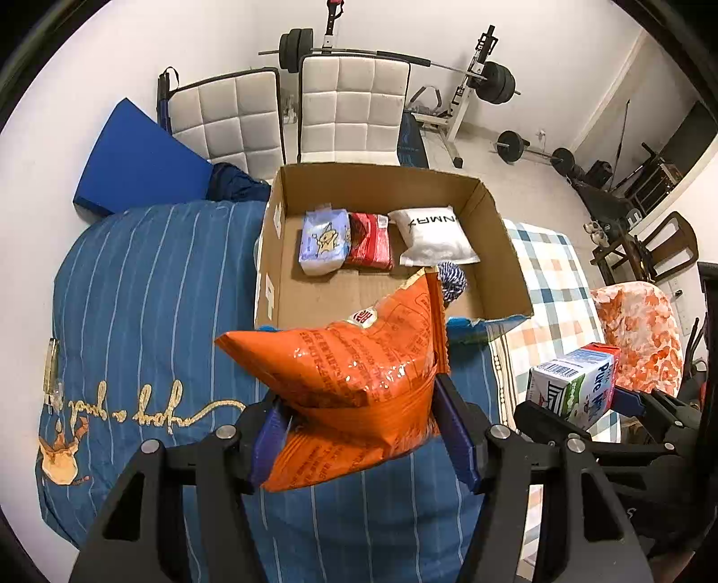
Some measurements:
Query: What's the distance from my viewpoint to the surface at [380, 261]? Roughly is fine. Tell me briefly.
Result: Roughly 0.41 metres.
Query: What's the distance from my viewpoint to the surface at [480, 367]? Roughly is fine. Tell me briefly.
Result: Roughly 0.40 metres.
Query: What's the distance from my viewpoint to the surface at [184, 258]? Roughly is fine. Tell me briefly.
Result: Roughly 0.39 metres.
